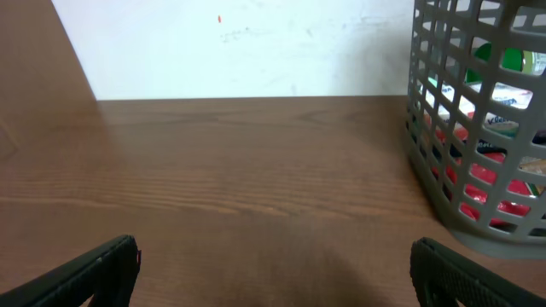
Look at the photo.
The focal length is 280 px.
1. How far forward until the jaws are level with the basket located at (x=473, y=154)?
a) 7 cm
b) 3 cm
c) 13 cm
c
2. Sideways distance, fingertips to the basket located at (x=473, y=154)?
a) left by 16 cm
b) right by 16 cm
b
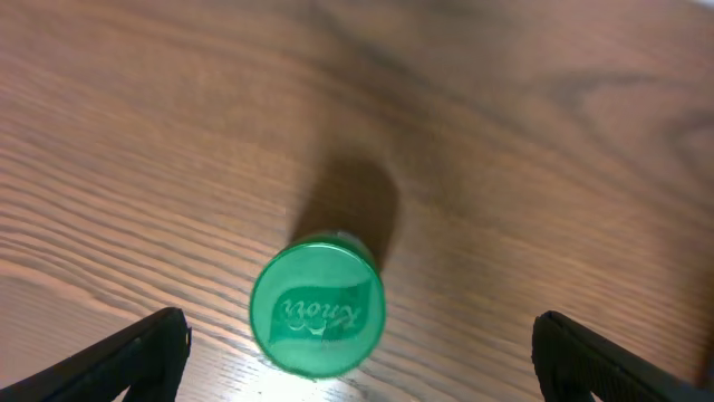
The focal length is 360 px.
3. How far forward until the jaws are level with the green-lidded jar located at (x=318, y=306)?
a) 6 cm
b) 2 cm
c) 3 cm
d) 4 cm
a
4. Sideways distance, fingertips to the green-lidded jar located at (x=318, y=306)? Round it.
Left by 2 cm
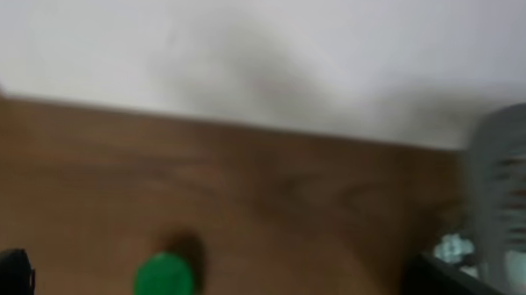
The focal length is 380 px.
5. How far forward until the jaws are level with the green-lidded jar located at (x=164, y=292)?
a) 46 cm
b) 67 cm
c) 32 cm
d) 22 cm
d
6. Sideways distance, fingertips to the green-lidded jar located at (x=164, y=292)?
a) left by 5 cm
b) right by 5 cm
a
